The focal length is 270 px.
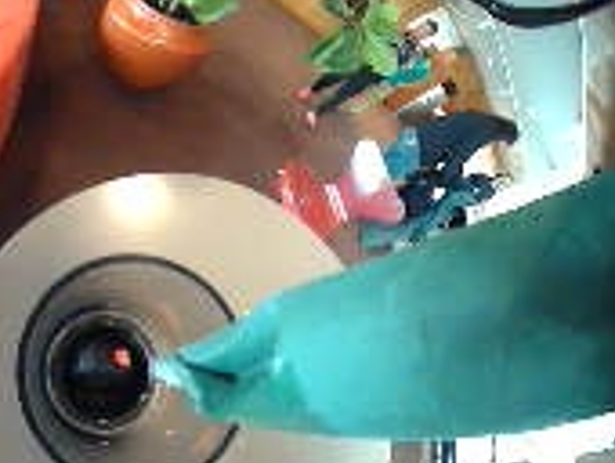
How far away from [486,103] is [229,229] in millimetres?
8491

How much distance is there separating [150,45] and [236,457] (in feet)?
5.223

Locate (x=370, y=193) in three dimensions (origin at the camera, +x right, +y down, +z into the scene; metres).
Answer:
(0.323, -0.199, 1.380)

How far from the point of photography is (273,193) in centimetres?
189.7

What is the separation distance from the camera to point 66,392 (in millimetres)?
152

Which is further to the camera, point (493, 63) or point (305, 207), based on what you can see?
point (493, 63)

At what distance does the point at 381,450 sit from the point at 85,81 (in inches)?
81.77

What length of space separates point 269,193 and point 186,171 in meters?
0.610

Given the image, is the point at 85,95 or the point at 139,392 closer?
the point at 139,392

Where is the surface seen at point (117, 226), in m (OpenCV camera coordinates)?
(-0.272, -0.016, 0.340)

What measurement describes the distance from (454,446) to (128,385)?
11.258 ft

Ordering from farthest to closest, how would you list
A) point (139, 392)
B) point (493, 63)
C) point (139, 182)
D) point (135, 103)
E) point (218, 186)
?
1. point (493, 63)
2. point (135, 103)
3. point (218, 186)
4. point (139, 182)
5. point (139, 392)

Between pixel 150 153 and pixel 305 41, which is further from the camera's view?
pixel 305 41

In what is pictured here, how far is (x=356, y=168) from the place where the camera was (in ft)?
4.943

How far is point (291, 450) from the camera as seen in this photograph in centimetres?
37.6

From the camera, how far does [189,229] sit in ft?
1.411

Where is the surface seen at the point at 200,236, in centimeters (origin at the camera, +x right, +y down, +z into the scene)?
(-18.0, 0.6, 43.9)

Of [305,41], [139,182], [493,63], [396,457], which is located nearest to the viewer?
[139,182]

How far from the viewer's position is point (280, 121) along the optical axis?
2.397m

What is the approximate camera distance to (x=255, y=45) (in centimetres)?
279.6

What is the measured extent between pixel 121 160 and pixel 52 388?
1297 mm

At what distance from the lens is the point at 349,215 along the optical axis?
5.041 ft

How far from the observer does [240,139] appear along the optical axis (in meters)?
1.872
